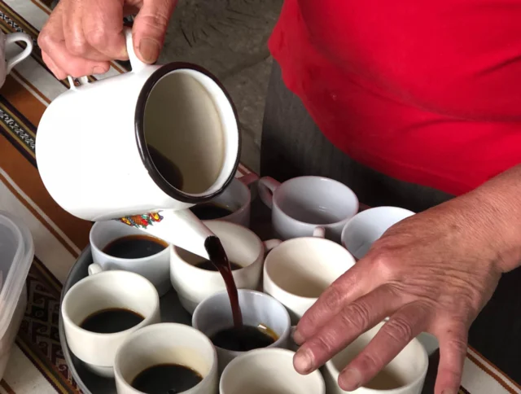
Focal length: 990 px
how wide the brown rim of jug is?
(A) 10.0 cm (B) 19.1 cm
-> A
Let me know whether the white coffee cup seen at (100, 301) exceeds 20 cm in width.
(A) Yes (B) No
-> B
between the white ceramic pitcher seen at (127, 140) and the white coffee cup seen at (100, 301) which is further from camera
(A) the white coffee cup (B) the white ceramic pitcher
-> A
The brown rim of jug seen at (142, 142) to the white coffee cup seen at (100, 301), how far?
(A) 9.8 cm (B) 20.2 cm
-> B
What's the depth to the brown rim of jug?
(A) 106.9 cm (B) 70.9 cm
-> B
